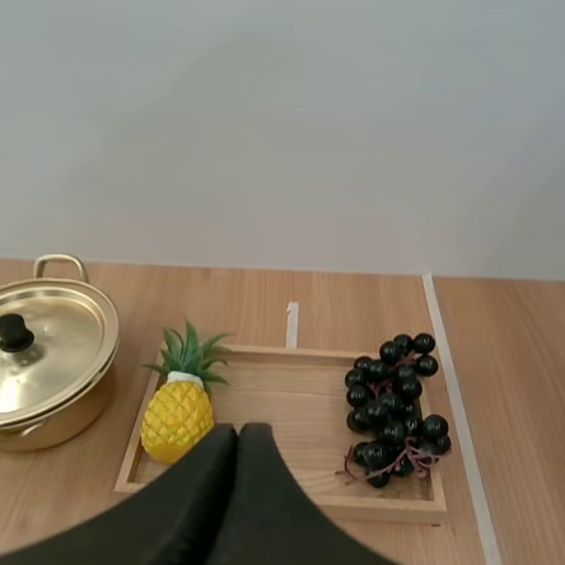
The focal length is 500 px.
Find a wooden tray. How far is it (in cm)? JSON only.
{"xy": [288, 388], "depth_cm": 48.0}
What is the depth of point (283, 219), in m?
0.570
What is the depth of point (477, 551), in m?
0.382
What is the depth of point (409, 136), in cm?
49.7
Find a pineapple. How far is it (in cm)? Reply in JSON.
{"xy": [178, 420], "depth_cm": 38.7}
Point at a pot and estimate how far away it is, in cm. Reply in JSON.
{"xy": [10, 374], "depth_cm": 40.4}
